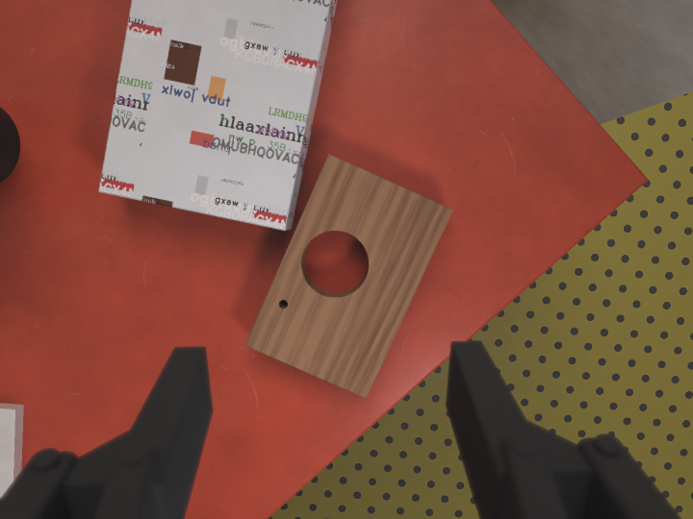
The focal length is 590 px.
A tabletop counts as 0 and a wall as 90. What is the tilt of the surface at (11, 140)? 83°
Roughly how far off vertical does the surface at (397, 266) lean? 90°
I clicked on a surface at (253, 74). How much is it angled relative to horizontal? 0°
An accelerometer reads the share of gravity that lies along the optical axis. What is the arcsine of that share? 86°
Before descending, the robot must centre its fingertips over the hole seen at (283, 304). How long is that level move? 2 inches
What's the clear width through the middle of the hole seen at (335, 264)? 2 inches
